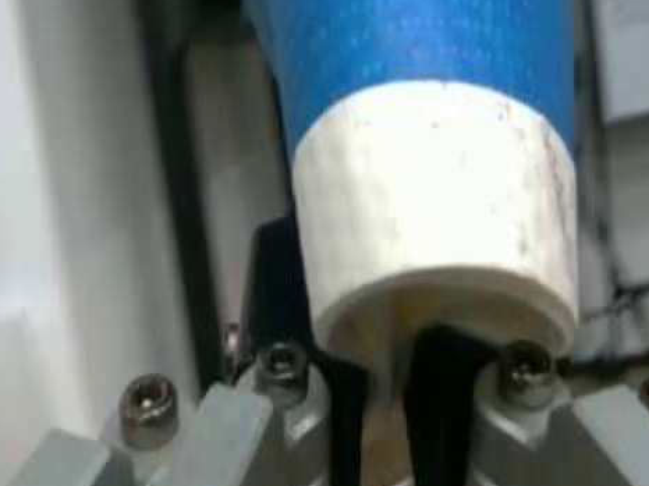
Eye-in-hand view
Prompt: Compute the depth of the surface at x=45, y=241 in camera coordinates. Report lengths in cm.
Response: 69.7 centimeters

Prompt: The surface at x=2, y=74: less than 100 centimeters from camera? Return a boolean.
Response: true

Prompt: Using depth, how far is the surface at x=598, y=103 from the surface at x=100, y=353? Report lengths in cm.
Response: 189.8 centimeters

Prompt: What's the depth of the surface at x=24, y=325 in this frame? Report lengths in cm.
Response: 66.7 centimeters

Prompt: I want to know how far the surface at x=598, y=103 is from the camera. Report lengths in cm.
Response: 220.4 centimeters

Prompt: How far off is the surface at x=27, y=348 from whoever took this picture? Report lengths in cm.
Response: 67.0 centimeters

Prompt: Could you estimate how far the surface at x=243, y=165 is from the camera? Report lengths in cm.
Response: 103.9 centimeters

